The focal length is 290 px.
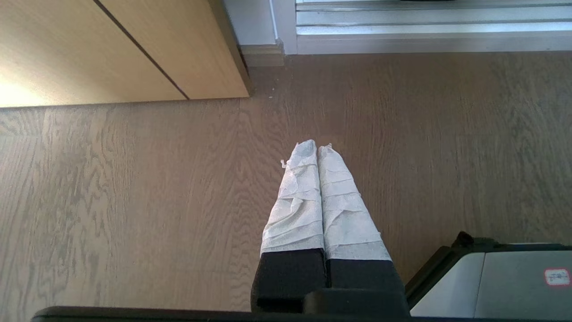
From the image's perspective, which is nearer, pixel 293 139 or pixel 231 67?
pixel 231 67

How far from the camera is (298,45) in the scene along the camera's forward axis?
0.738 meters

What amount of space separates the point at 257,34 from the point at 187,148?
321 millimetres

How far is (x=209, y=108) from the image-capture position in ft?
2.453

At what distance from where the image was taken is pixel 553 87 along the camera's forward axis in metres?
0.716

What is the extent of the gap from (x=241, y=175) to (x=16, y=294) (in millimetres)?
596

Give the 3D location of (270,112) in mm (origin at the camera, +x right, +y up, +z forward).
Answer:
(-43, 131, 738)

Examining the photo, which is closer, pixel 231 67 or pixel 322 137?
pixel 231 67

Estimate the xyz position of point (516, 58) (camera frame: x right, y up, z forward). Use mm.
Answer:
(584, 267, 737)

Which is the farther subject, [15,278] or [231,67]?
[15,278]

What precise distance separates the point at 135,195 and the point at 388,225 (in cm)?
61.2

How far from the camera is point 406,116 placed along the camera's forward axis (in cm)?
72.0

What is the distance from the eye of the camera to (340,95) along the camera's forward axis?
0.740m

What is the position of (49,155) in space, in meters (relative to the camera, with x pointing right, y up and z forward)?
(-0.615, 0.021, 0.744)

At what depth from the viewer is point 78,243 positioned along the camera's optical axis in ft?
2.284

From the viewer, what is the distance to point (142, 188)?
2.343ft

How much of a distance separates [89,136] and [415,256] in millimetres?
854

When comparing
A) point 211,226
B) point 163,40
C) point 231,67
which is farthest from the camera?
point 211,226

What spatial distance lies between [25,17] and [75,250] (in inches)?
20.14

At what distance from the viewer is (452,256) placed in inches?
16.45

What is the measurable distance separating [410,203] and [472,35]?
0.434 metres

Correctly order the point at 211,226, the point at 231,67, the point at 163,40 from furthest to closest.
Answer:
the point at 211,226
the point at 231,67
the point at 163,40

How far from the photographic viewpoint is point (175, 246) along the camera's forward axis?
0.681m
